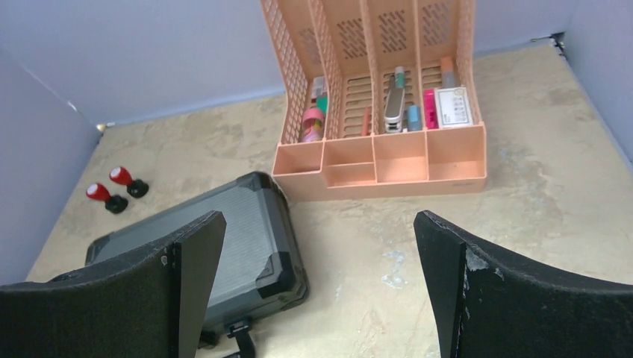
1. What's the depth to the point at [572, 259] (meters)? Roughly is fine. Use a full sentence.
From where the picture was taken, the point at [572, 259] is about 0.42 meters away.
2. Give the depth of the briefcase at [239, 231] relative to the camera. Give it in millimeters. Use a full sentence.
The estimated depth of the briefcase at [239, 231] from the camera is 468 millimeters.
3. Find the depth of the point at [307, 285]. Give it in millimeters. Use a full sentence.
Relative to the camera, the point at [307, 285] sits at a depth of 478 millimeters.
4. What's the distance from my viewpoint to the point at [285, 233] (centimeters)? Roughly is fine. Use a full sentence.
The distance between the lens and the point at [285, 233] is 47 centimeters.
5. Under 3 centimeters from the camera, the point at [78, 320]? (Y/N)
N
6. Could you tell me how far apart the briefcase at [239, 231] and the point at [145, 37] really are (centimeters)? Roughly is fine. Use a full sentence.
A string stretched from the briefcase at [239, 231] to the point at [145, 37] would measure 51 centimeters.
